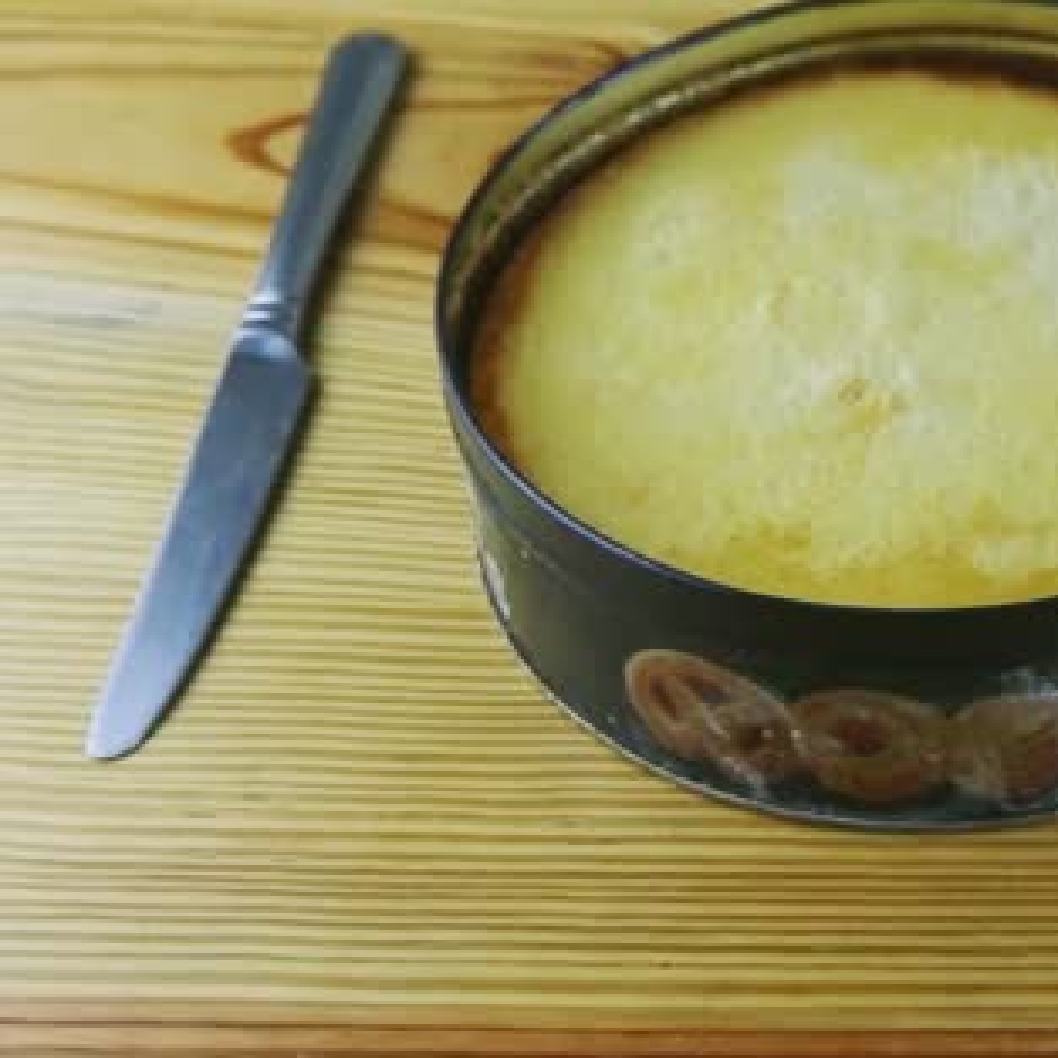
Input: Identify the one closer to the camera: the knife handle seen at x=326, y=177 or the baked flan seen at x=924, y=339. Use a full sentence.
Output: The knife handle seen at x=326, y=177 and the baked flan seen at x=924, y=339 differ in depth, and the closer of them is the baked flan.
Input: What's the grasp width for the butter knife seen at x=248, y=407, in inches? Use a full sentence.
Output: Measured across, the butter knife seen at x=248, y=407 comes to 0.7 inches.
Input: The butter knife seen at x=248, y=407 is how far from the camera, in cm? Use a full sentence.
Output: The camera is separated from the butter knife seen at x=248, y=407 by 70.3 centimetres.
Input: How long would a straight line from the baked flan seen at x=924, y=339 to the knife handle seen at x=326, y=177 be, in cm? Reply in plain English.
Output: Straight-line distance, the baked flan seen at x=924, y=339 to the knife handle seen at x=326, y=177: 17.1 centimetres.
